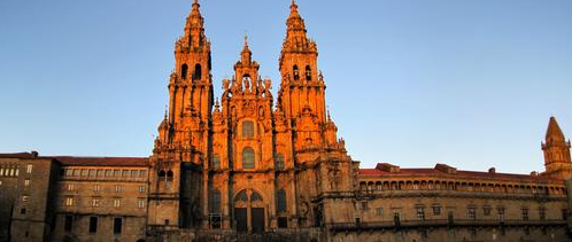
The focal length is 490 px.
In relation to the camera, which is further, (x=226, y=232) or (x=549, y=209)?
(x=549, y=209)

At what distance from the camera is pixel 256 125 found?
75161 mm

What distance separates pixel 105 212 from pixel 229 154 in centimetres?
1945

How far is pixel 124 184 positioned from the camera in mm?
63682

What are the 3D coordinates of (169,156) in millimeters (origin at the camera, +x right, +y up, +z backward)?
(-15789, -4822, -66419)

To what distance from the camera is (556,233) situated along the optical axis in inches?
2789

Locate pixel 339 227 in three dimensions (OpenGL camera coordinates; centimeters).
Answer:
(681, -1364, -6298)

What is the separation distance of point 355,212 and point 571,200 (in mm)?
33874

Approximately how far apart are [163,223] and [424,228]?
3352cm

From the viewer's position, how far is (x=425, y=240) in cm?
6394

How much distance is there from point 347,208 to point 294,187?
953cm

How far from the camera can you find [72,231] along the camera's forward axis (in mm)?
60264

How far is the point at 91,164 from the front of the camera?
63.5m

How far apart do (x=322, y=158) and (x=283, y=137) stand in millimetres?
9618

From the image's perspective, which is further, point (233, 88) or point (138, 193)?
point (233, 88)

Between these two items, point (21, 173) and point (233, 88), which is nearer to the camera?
point (21, 173)

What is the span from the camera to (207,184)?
228 ft

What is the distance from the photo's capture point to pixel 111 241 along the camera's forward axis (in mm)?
60490

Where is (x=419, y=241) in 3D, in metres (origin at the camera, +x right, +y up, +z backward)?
(17.21, -15.54, -63.79)

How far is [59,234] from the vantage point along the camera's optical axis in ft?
196

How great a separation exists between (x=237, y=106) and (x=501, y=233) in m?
41.8
